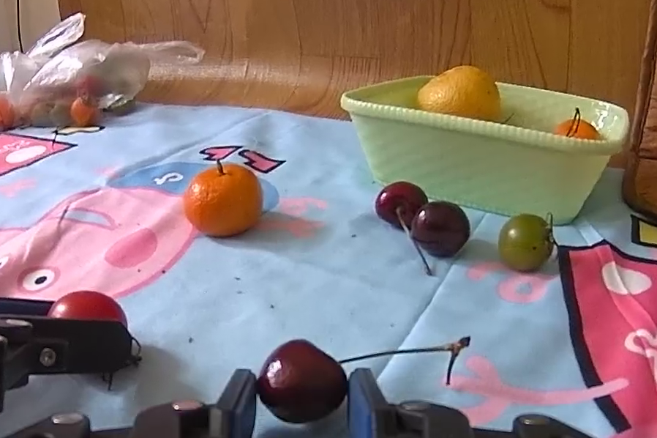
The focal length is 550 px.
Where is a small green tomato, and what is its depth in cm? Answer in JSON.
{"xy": [527, 242], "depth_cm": 23.0}
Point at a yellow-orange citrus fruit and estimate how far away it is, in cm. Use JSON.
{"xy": [459, 91], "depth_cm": 36.1}
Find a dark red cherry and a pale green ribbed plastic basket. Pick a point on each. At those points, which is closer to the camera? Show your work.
Dark red cherry: at (302, 381), depth ≈ 14.2 cm
Pale green ribbed plastic basket: at (481, 165), depth ≈ 28.2 cm
Compare the depths: 14.2 < 28.2
Closer: dark red cherry
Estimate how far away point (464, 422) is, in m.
0.089
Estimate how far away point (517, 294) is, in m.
0.222
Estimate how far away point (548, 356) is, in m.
0.185
